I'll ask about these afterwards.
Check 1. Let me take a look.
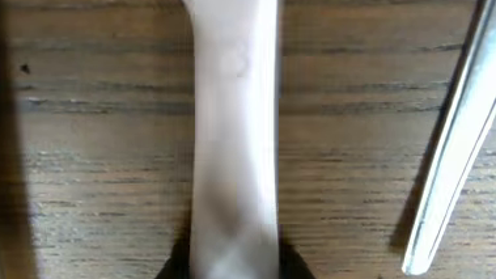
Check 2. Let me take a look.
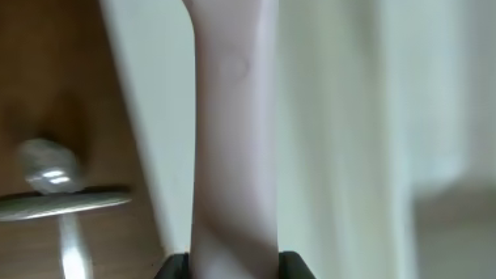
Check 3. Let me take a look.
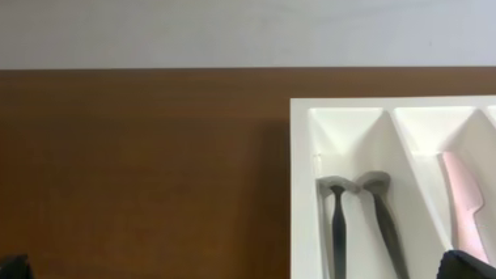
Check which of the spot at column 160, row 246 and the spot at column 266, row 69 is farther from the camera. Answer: The spot at column 266, row 69, I'd say.
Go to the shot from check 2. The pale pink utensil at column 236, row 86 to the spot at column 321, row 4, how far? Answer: Straight line: 0.128 m.
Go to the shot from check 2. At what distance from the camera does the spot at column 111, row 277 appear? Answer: Roughly 0.233 m.
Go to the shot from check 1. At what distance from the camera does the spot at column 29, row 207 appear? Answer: Close to 0.089 m.
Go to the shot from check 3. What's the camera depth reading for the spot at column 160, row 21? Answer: I'd say 0.607 m.
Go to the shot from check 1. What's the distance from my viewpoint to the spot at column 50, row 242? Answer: 0.094 m, roughly.
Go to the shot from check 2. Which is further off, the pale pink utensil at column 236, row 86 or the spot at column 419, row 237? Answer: The spot at column 419, row 237 is more distant.
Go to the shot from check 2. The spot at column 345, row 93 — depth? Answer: The spot at column 345, row 93 sits about 0.203 m away.
